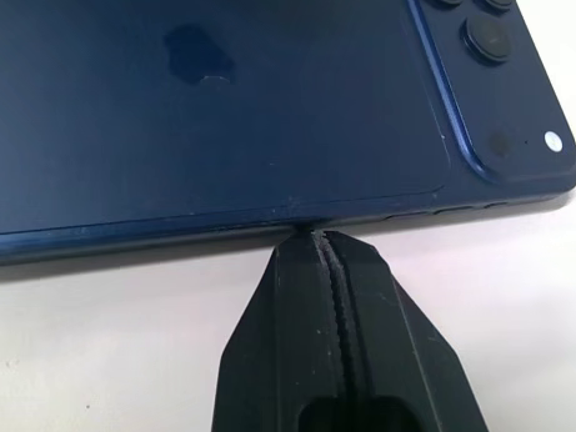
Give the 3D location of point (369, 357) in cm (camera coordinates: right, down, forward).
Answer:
(1.0, 1.7, 6.1)

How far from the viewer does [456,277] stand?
11.2 cm

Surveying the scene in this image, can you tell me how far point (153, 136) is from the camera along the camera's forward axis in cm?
8.8

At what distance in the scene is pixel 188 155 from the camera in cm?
8.9

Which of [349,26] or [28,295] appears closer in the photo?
[28,295]

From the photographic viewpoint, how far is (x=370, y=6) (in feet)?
0.40

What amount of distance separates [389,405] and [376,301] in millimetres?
15

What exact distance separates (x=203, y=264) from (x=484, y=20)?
100 mm

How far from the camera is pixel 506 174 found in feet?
0.39

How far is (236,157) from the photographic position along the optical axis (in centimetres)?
9.2

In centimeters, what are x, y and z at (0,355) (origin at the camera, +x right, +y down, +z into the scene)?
(-4.6, 2.3, 7.8)

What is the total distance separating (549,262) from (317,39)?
8.0cm

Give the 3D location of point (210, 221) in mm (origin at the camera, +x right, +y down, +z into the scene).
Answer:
(-14, 1, 87)

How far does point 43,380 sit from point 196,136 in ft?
0.16

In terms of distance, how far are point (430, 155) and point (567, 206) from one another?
0.05m

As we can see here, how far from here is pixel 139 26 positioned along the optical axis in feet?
0.31

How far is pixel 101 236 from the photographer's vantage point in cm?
8.1

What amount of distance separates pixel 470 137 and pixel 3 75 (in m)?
0.10

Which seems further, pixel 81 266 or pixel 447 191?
pixel 447 191

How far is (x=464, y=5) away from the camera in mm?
134

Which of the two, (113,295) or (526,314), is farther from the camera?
(526,314)
